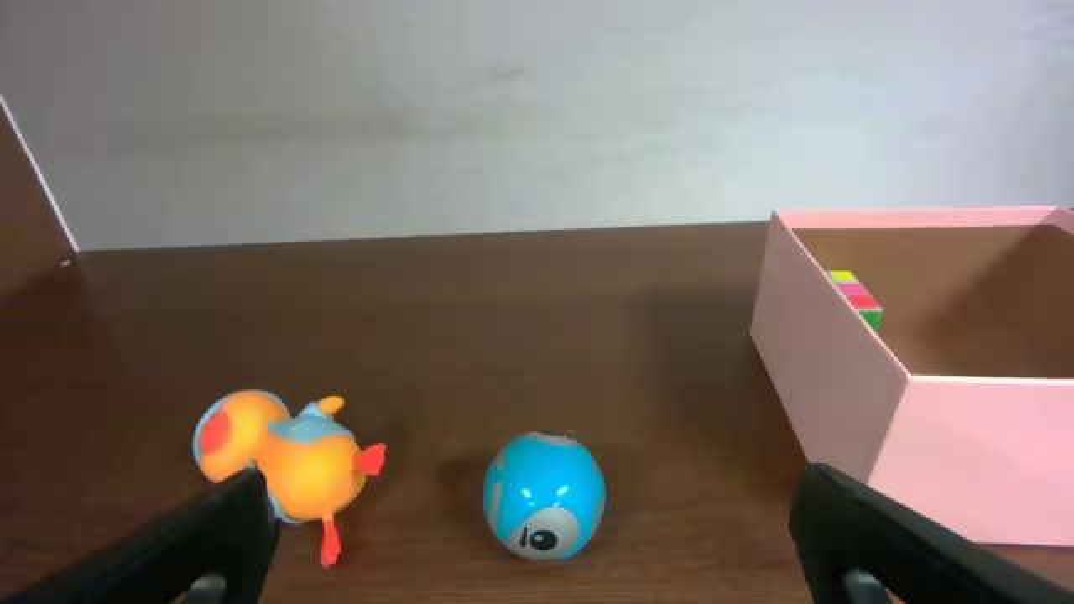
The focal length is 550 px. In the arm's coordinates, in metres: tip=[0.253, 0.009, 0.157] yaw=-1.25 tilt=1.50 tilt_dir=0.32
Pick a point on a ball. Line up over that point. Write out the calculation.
Ball: at (542, 477)
Where the gripper would land: below the picture
Error right in the picture ≈ -0.002 m
Error up in the picture ≈ 0.107 m
Picture right, in the arm's axes = (cos(yaw), sin(yaw)) = (cos(-1.25), sin(-1.25)) = (0.315, -0.949)
Picture up, in the arm's axes = (-sin(yaw), cos(yaw)) = (0.949, 0.315)
Move = error right · picture right + error up · picture up = -0.002 · (0.315, -0.949) + 0.107 · (0.949, 0.315) = (0.101, 0.036) m
New position = tip + move = (0.253, 0.009) + (0.101, 0.036) = (0.354, 0.045) m
Length of the move = √(0.101² + 0.036²) = 0.107 m
Lined up to begin with (within 0.02 m)? 0.107 ≥ 0.02, so no
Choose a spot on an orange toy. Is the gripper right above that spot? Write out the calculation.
Orange toy: at (304, 452)
Where the gripper would land: below the picture
Error right in the picture ≈ -0.122 m
Error up in the picture ≈ 0.133 m
Picture right, in the arm's axes = (cos(yaw), sin(yaw)) = (cos(-1.25), sin(-1.25)) = (0.315, -0.949)
Picture up, in the arm's axes = (-sin(yaw), cos(yaw)) = (0.949, 0.315)
Move = error right · picture right + error up · picture up = -0.122 · (0.315, -0.949) + 0.133 · (0.949, 0.315) = (0.088, 0.158) m
New position = tip + move = (0.253, 0.009) + (0.088, 0.158) = (0.341, 0.167) m
Length of the move = √(0.088² + 0.158²) = 0.181 m
Lined up (within 0.02 m)? 0.181 ≥ 0.02, so no
